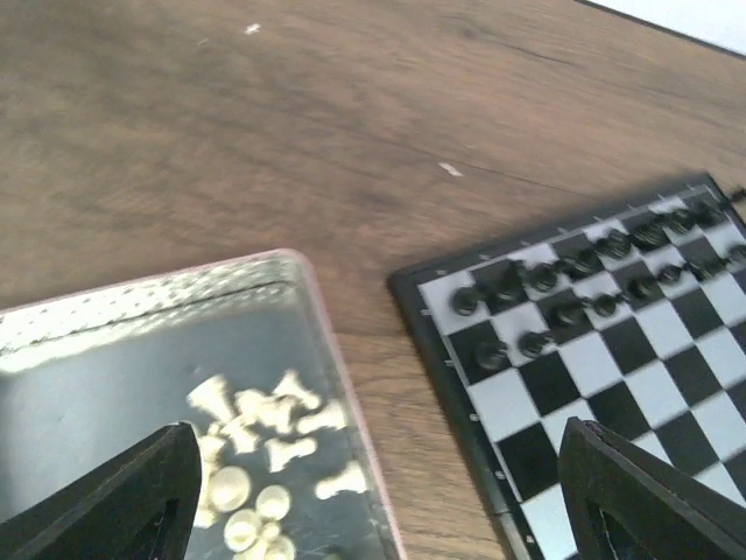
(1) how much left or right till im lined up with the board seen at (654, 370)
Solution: 17.0 centimeters right.
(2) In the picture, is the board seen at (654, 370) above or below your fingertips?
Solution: Above.
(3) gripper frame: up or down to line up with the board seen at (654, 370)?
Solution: Down.
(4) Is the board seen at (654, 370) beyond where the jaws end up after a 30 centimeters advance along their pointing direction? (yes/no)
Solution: No.
